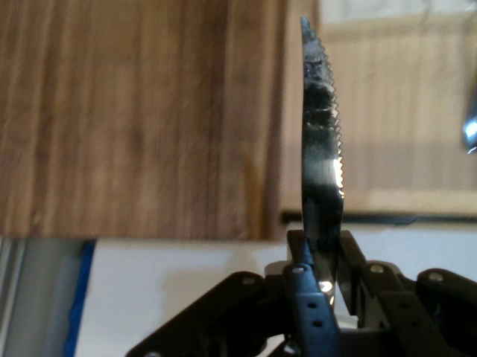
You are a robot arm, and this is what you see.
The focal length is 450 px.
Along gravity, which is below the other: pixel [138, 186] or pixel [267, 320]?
Pixel [138, 186]
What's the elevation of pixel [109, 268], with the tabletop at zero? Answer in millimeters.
0 millimeters
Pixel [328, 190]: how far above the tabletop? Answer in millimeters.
332 millimeters
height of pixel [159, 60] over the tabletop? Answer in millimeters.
144 millimeters
